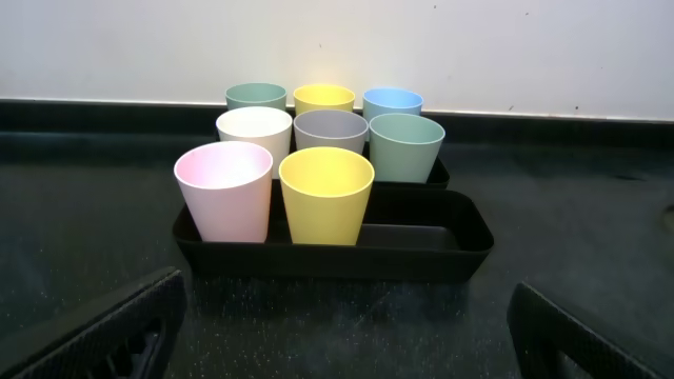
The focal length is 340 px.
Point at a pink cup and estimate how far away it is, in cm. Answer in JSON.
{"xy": [223, 168], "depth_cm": 30.1}
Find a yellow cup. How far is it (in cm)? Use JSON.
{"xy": [326, 174], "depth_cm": 30.2}
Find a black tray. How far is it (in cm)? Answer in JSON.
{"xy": [424, 240], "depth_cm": 33.8}
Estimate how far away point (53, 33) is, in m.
0.423
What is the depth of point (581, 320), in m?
0.074
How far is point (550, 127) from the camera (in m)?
0.507
